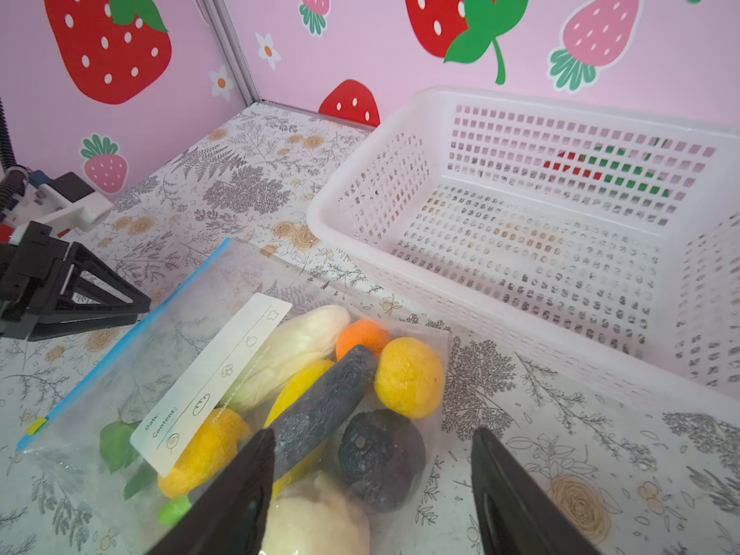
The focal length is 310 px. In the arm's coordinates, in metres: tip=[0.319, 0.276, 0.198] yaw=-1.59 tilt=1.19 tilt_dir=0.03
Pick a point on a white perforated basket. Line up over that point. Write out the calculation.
White perforated basket: at (613, 237)
Going straight down, the gripper lands at: (397, 505)
Offset right in the image ~ 0.256 m
Offset up in the image ~ 0.228 m
Image right, in the arm's axes = (cos(yaw), sin(yaw)) = (cos(-1.59), sin(-1.59)) = (-0.019, -1.000)
Image up, in the arm's axes = (-sin(yaw), cos(yaw)) = (1.000, -0.019)
Move = offset right * image right + offset up * image up = 0.256 * (-0.019, -1.000) + 0.228 * (1.000, -0.019) = (0.223, -0.260) m
Target = tip + move = (0.319, 0.276) + (0.223, -0.260) = (0.542, 0.016) m
Distance to move = sqrt(0.223**2 + (-0.260)**2) = 0.343 m
Lined up before moving (within 0.02 m)? 0.343 >= 0.02, so no
